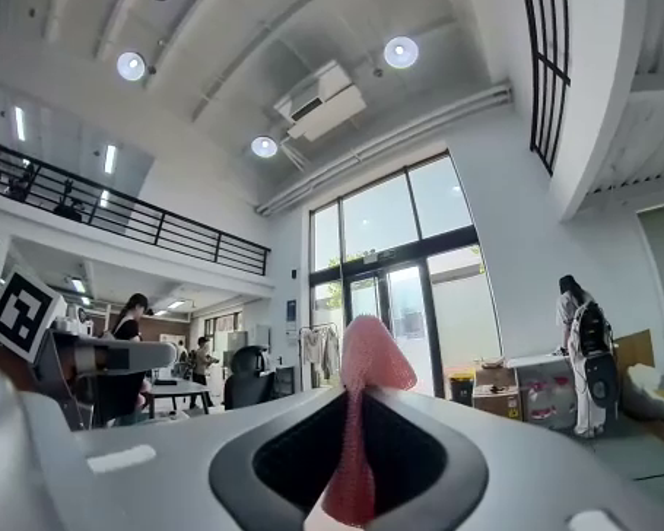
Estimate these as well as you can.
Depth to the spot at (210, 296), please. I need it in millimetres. 6031 mm
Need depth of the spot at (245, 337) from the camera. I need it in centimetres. 509.8 cm
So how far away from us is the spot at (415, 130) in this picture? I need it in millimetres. 3475 mm
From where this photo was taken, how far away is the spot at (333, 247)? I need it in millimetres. 4825 mm
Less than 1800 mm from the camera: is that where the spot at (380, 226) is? no
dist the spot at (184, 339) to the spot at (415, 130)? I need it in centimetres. 960.3 cm
